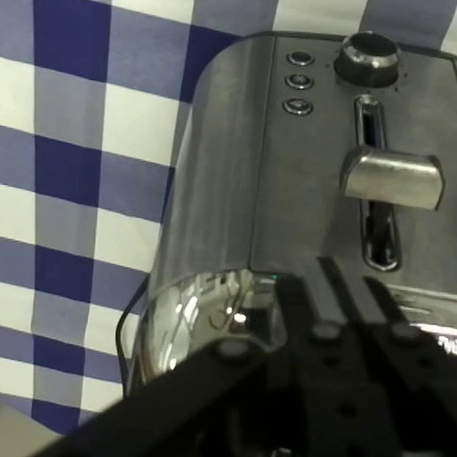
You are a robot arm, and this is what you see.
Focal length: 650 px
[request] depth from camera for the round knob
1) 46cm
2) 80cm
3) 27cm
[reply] 3
